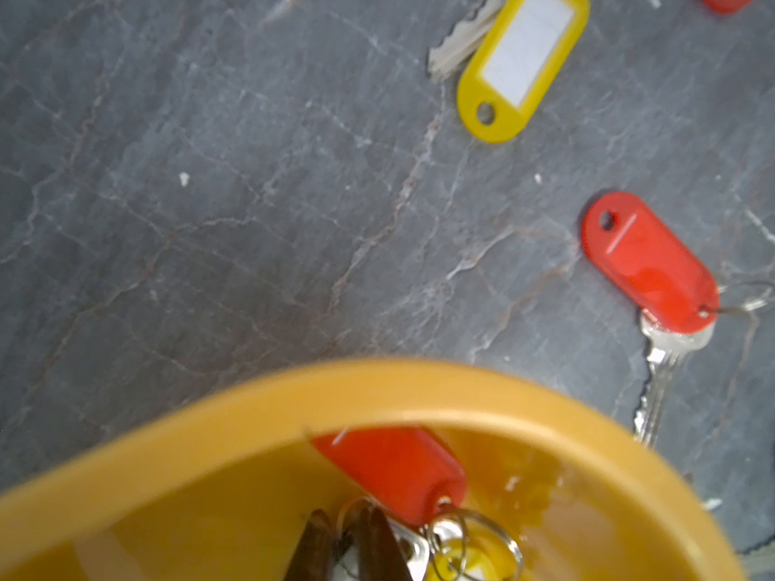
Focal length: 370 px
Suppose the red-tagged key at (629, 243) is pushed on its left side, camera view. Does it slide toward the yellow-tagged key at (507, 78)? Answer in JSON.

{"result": "no"}

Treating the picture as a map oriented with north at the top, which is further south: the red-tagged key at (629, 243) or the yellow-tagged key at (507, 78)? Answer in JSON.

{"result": "the red-tagged key"}

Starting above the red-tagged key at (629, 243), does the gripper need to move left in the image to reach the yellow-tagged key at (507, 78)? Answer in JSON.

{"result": "yes"}

